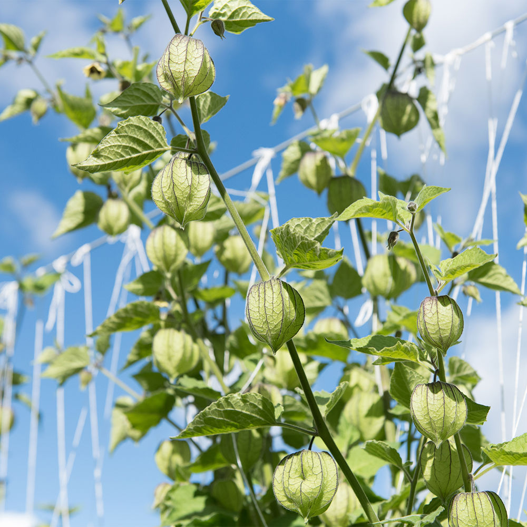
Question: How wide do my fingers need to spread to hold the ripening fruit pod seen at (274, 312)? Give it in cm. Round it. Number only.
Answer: 3

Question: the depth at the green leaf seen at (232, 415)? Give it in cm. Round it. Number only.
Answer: 54

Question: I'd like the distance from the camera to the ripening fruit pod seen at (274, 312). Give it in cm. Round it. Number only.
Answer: 51

